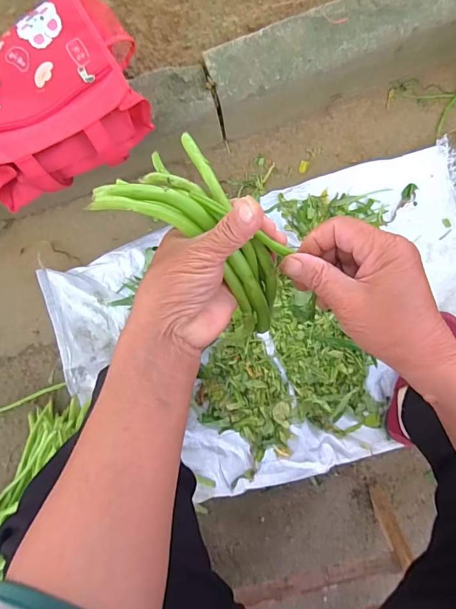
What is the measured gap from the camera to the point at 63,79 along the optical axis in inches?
20.67

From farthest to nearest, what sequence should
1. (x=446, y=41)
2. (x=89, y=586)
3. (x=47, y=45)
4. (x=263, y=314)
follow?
(x=446, y=41) → (x=47, y=45) → (x=263, y=314) → (x=89, y=586)

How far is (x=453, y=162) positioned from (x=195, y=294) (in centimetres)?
64.5

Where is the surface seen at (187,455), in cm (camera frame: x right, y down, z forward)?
(-6.9, 25.8, 71.9)

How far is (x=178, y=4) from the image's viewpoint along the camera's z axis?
62.0 centimetres

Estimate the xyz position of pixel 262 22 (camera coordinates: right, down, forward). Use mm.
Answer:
(56, -455, 603)

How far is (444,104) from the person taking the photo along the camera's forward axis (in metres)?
0.686

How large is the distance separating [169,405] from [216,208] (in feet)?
0.433

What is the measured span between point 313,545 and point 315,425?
0.202m

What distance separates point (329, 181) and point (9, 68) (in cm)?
52.7

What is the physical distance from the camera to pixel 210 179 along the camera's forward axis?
0.909 ft

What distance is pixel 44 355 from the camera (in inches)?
29.55

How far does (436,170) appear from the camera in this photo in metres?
0.677

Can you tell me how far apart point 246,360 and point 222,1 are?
1.974ft

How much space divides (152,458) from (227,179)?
570 millimetres

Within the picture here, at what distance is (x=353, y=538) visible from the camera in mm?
714

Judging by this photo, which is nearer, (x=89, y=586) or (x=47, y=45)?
(x=89, y=586)

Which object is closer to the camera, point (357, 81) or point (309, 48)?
point (309, 48)

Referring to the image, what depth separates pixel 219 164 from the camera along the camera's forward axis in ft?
2.364

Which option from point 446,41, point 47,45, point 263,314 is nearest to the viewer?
point 263,314

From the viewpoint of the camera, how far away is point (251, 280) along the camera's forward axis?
28.7 centimetres

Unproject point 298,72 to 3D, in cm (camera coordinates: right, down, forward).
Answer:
(10.8, -35.7, 57.7)

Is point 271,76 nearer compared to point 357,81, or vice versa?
point 271,76
